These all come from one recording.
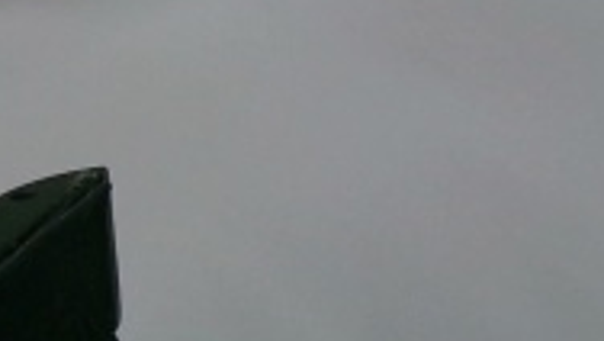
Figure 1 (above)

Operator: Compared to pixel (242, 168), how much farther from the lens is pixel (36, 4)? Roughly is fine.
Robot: 4 inches
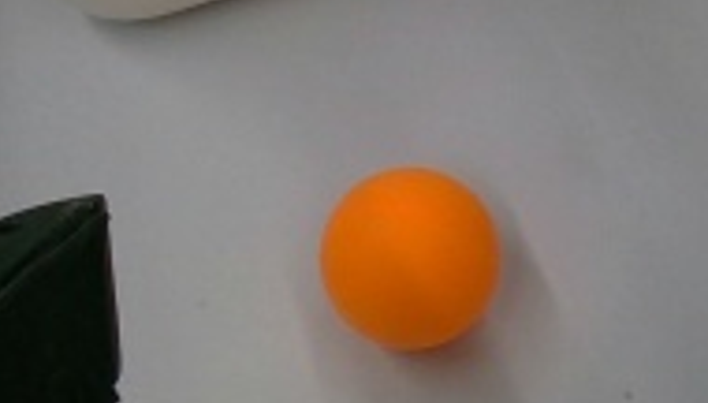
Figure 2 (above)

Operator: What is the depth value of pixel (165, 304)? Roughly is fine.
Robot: 8 inches
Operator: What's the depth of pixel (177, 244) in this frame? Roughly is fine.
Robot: 8 inches
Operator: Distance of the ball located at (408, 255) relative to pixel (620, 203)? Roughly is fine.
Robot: 3 inches
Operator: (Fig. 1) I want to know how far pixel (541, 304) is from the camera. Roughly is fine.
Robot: 8 inches
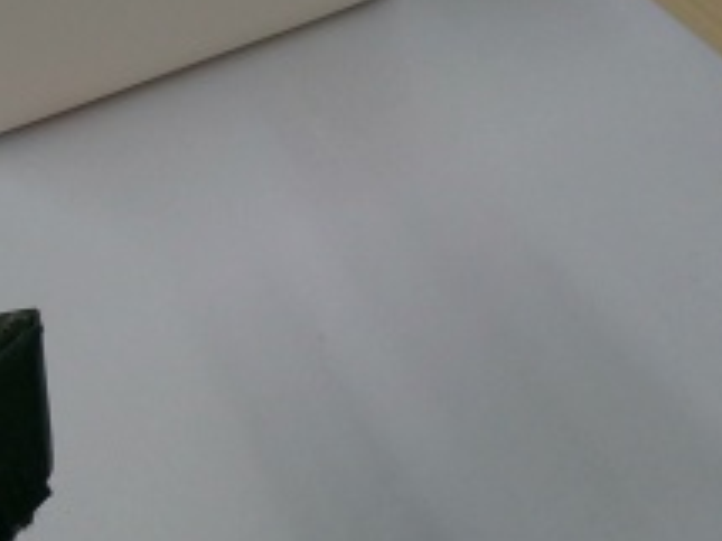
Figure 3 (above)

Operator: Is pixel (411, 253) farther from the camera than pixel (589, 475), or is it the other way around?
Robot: pixel (411, 253)
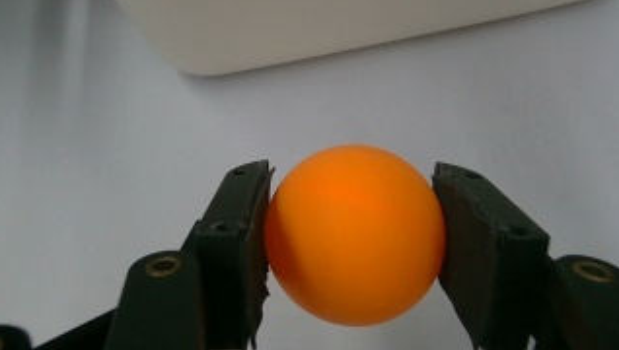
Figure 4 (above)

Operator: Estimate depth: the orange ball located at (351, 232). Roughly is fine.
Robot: 3 inches
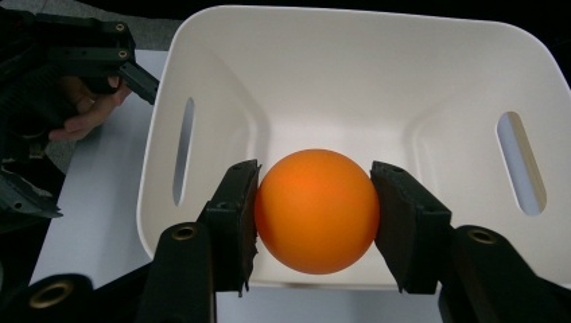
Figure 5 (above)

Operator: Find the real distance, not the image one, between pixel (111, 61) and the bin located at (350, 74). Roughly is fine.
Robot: 8 inches
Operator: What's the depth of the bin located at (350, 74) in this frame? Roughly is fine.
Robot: 11 inches
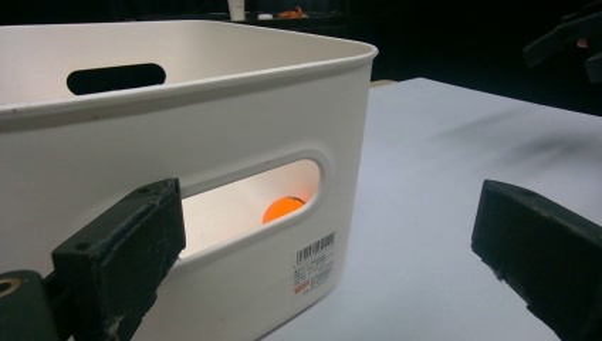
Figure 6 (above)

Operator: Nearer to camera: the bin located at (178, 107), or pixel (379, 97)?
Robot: the bin located at (178, 107)
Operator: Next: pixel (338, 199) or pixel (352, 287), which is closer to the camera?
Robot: pixel (338, 199)
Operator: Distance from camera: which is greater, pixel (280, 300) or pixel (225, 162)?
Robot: pixel (280, 300)
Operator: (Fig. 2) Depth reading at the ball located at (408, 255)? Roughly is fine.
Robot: 7 inches
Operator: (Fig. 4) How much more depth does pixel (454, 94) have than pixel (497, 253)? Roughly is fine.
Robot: 5 inches
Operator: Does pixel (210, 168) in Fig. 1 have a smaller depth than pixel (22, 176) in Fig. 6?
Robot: nope
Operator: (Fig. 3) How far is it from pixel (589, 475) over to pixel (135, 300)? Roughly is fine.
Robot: 7 inches
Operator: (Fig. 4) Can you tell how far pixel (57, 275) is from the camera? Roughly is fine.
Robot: 7 inches
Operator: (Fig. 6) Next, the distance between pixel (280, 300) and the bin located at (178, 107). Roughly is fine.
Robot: 5 inches
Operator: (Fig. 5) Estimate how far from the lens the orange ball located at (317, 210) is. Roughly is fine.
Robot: 3 inches
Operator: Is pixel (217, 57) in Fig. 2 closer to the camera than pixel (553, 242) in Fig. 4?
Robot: nope
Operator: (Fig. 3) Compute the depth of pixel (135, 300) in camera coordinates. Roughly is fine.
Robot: 11 inches
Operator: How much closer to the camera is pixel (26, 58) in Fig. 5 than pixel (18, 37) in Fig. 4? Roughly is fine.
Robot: 2 inches
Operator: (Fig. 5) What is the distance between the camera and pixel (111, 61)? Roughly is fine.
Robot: 8 inches
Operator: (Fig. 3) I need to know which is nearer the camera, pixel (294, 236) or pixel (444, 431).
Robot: pixel (444, 431)
